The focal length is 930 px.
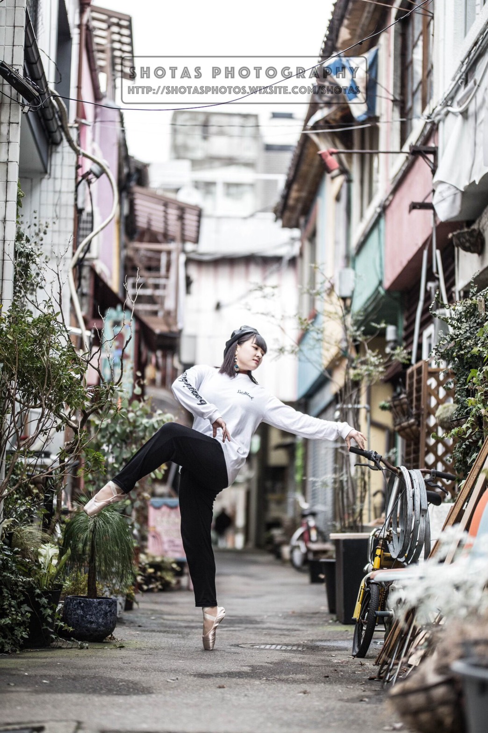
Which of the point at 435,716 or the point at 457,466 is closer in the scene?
the point at 435,716

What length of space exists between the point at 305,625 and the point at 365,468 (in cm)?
240

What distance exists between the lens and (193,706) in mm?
3926

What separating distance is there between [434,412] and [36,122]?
180 inches

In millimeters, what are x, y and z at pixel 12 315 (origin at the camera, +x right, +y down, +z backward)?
(-1425, -312, -5715)

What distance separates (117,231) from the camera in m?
18.5

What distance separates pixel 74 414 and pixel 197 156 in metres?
34.2

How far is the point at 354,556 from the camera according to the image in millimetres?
8031

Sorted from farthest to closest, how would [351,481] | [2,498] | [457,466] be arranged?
[351,481], [457,466], [2,498]

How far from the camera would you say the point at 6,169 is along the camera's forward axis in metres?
6.43

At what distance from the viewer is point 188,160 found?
3944 cm

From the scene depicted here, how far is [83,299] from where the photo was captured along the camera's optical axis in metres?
12.6

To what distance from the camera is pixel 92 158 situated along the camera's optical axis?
9469mm

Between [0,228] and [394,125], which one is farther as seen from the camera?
[394,125]

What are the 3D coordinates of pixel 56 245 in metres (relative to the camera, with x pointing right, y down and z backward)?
(-1.94, -1.25, -9.59)

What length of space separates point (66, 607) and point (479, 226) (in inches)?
181

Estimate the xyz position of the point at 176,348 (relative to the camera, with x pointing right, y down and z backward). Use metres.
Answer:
(-1.53, -0.41, -21.23)

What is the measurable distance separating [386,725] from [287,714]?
0.42 metres

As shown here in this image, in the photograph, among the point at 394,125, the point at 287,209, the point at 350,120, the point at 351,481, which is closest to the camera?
the point at 351,481

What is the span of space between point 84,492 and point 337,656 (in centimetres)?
343

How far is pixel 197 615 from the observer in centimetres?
898

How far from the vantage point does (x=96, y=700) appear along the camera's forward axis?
3996 millimetres
